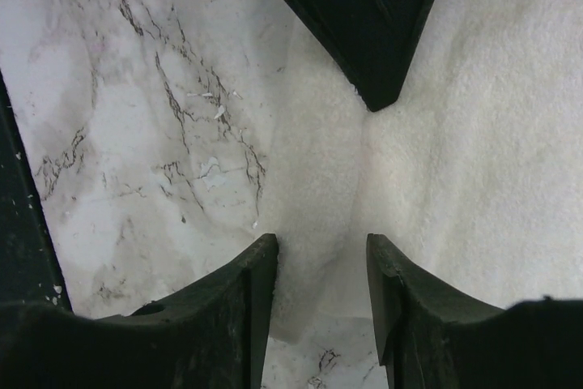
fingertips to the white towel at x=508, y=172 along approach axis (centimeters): 2.0
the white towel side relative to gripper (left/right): right
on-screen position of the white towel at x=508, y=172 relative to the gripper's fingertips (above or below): above
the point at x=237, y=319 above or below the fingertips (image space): below
